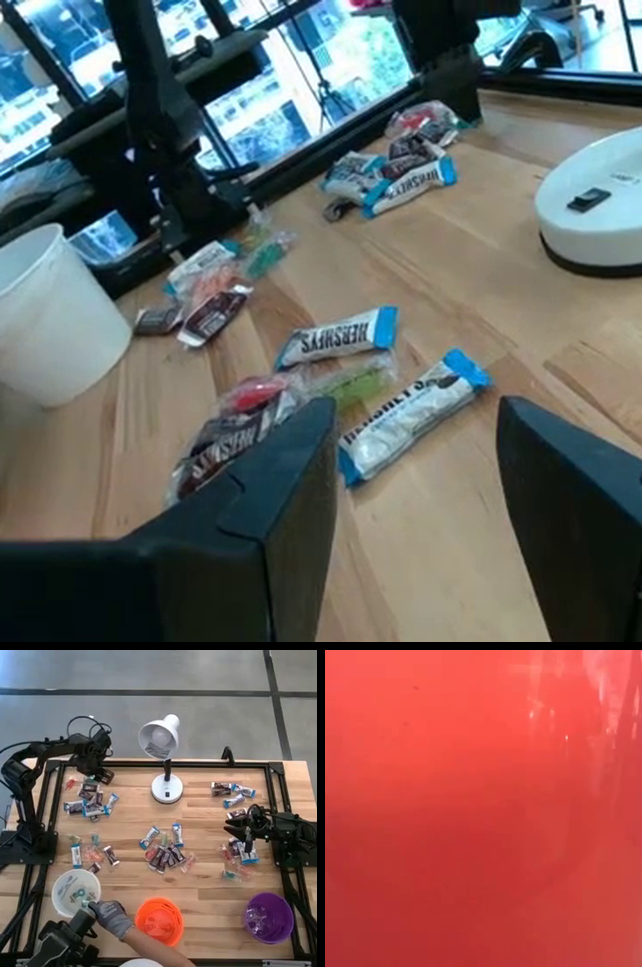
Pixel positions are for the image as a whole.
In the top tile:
Distance of the blue-ended bar located at (403, 409) from the gripper fingertips? Answer in metres.
Answer: Looks like 0.192 m.
